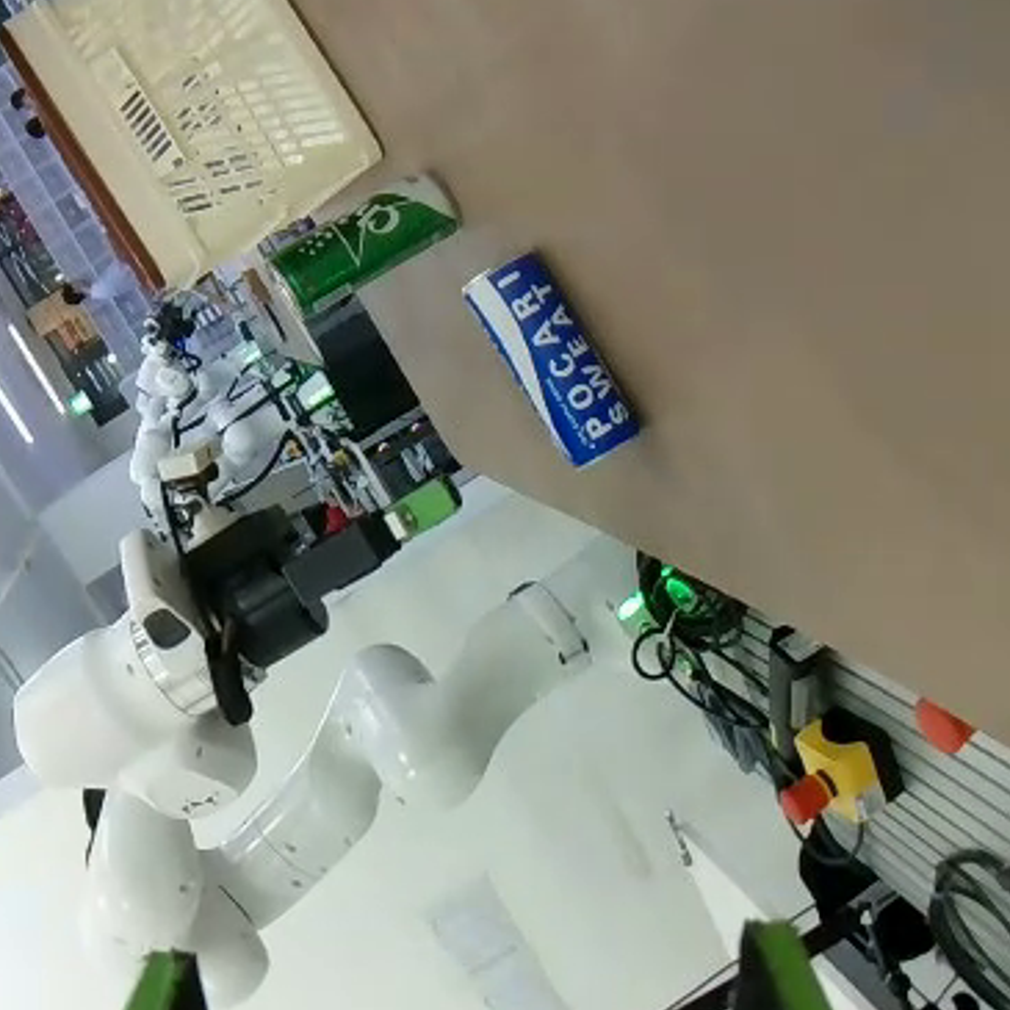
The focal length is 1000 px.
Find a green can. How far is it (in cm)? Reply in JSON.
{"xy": [410, 217], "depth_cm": 65.3}
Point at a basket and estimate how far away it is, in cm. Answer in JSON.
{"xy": [203, 106], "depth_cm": 66.7}
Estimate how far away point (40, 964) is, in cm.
201.2
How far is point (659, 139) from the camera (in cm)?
37.5
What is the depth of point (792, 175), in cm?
31.1
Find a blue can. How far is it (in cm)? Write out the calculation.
Pixel: (516, 300)
Opposite edges: (498, 270), (608, 449)
Size in pixels = √((608 - 498)² + (449 - 270)²) = 210 px
True size ≈ 12.9 cm
Depth = focal length · true size / size in pixels = 1000 · 12.9 / 210 = 61.4 cm
